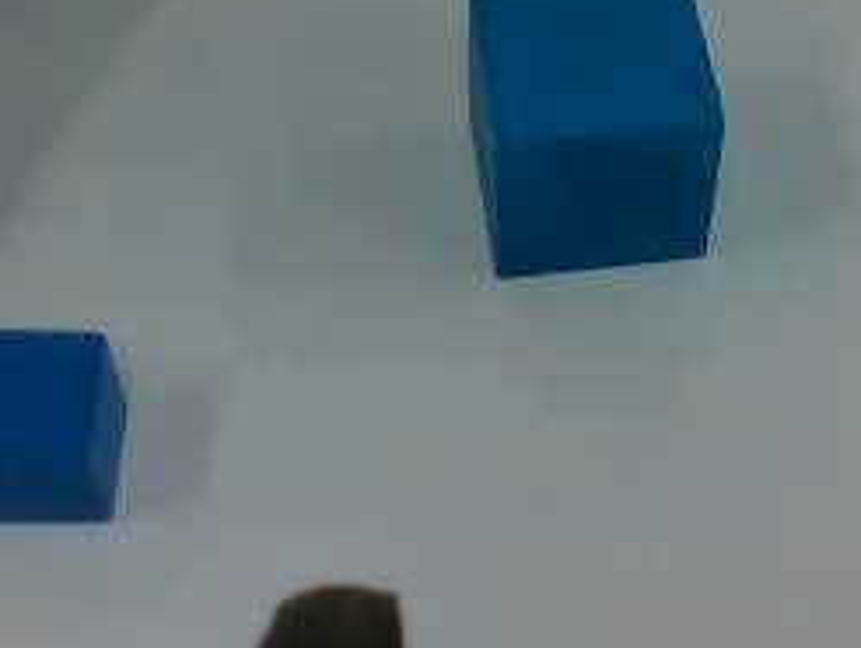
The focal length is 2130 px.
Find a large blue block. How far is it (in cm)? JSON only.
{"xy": [593, 113], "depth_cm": 44.9}
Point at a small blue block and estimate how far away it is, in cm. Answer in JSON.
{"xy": [36, 422], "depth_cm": 42.5}
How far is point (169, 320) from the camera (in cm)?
47.8
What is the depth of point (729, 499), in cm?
44.6
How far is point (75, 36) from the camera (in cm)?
53.6
